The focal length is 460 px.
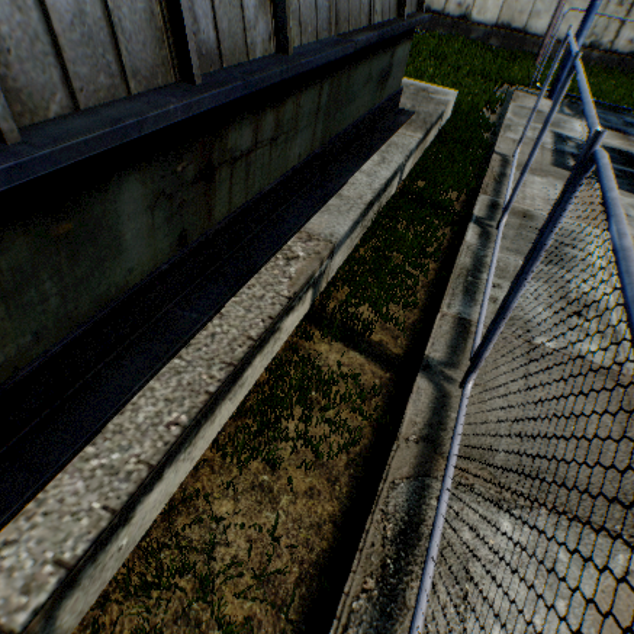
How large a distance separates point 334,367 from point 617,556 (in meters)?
2.62

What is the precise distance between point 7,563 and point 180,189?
8.33 ft

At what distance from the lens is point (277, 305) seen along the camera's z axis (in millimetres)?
3988

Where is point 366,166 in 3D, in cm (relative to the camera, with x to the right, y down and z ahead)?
(68, -210, 699)

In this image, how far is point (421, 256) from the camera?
21.6ft

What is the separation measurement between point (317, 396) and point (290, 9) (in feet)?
11.1

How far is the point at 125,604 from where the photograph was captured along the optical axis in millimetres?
2531

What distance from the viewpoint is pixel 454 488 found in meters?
3.38

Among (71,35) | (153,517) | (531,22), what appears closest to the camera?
(71,35)

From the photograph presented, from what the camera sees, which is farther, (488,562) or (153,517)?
(488,562)

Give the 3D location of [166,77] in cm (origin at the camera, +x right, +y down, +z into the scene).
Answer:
(-93, -143, 299)

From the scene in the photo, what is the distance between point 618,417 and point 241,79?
14.0 feet

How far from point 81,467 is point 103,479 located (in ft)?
0.50

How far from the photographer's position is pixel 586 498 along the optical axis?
350cm

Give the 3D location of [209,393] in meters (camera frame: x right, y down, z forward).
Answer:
(-0.73, 0.53, 3.07)

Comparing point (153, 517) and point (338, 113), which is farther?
point (338, 113)

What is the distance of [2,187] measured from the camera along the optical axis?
1839mm

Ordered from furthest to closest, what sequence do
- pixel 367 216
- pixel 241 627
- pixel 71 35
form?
pixel 367 216 → pixel 241 627 → pixel 71 35

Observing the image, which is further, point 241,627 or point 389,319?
point 389,319

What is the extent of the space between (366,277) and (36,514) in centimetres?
419

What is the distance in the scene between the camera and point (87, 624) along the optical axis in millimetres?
2416

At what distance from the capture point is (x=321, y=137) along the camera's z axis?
6.01 m

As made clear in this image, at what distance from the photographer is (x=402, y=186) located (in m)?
8.32
